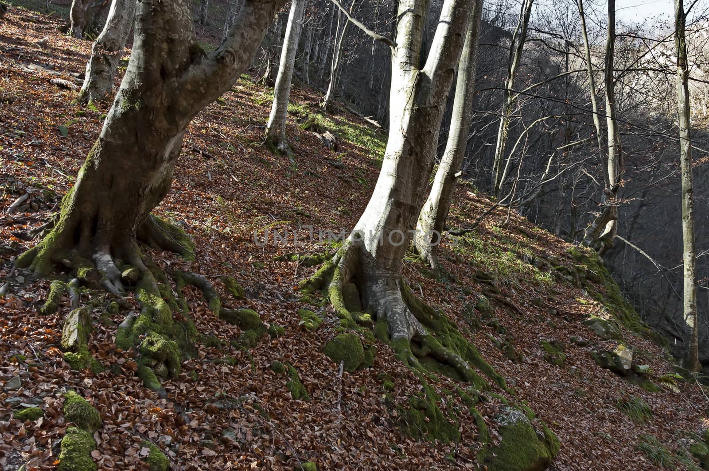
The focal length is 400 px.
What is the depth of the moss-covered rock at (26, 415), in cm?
248.2
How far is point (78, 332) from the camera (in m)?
3.254
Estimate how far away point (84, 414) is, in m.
2.648
